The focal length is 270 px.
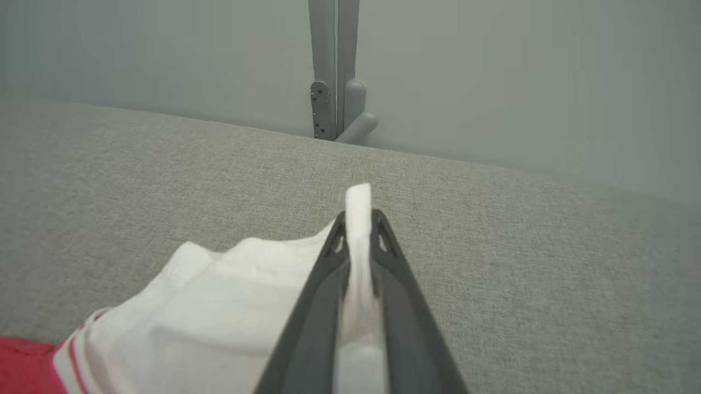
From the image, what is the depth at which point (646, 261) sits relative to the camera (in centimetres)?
18.5

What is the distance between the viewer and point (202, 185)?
7.18 inches

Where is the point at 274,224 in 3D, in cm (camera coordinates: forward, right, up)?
(16.9, -4.6, -1.8)

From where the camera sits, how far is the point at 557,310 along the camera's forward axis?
155mm

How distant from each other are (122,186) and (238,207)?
0.264 feet

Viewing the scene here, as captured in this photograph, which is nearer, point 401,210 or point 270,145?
point 401,210

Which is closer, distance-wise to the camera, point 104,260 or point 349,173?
point 104,260

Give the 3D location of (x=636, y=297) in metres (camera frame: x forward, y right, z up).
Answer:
(0.166, 0.189, -0.067)

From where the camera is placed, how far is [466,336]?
0.139 meters

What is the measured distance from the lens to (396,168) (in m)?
0.217

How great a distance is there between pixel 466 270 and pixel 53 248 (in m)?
0.239

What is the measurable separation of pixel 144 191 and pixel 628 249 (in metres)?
0.346

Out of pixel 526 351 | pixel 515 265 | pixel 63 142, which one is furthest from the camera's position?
pixel 63 142

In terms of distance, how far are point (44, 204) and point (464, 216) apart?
276 millimetres

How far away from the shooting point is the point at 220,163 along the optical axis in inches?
7.83

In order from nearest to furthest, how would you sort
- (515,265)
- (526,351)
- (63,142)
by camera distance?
(526,351), (515,265), (63,142)

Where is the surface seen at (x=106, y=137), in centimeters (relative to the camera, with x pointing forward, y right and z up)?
(20.5, -19.0, 4.5)

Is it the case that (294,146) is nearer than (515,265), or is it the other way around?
(515,265)

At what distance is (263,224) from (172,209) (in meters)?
0.058

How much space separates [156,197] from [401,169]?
0.174m

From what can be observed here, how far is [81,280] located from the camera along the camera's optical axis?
13.7 cm

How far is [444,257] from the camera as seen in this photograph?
16.7 centimetres

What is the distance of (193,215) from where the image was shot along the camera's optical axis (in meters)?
0.167
